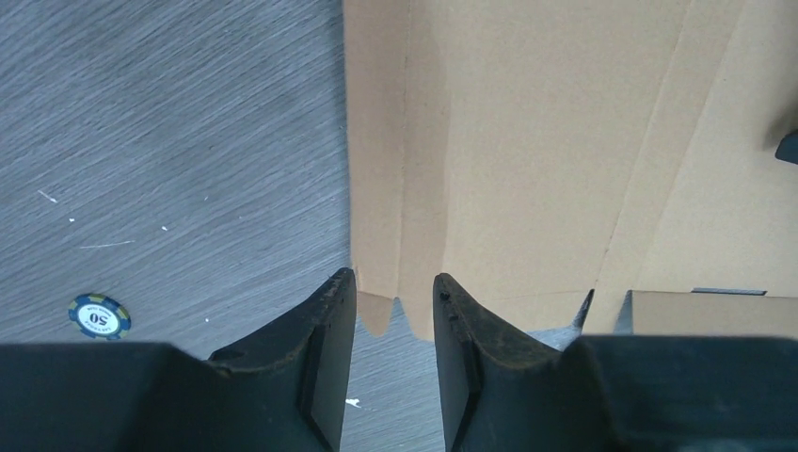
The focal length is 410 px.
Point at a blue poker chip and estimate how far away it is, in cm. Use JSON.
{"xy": [98, 314], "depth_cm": 27.8}
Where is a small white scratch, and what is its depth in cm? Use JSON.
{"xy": [118, 244], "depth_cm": 25.5}
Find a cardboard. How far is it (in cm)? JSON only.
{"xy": [569, 126], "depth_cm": 21.5}
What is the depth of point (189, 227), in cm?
24.9
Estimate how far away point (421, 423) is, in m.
0.34
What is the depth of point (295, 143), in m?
0.22
